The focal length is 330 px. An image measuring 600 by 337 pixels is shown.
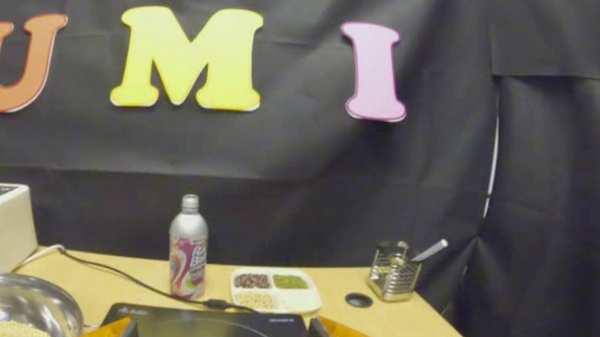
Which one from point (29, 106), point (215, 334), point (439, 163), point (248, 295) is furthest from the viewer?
point (439, 163)

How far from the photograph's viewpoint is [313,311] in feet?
1.67

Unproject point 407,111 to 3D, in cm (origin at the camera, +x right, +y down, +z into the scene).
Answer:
(30.1, -17.9, 85.6)

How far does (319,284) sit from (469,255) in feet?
2.02

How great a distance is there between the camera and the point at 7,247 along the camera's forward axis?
0.40 meters

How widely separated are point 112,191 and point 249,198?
0.34 m

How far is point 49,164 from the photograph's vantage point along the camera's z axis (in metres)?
0.63

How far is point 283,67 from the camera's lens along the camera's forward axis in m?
0.79

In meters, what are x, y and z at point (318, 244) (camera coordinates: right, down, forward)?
(0.053, 0.223, 0.845)

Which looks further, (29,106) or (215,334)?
(29,106)

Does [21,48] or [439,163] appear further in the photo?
[439,163]

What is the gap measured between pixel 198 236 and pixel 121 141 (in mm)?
377

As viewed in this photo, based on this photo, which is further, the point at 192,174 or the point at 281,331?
the point at 192,174

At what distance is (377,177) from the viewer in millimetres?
856

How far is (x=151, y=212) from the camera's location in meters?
0.73

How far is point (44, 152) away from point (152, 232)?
368mm

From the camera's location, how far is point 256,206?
79.7cm

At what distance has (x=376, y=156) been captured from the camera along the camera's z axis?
84.9 cm

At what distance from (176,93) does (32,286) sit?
58.1cm

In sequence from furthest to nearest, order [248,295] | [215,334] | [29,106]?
[29,106]
[248,295]
[215,334]

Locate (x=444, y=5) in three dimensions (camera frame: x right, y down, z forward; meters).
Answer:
(0.510, -0.604, 0.871)

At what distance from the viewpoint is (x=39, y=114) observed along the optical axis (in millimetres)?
603

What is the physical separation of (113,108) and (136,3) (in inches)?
12.78
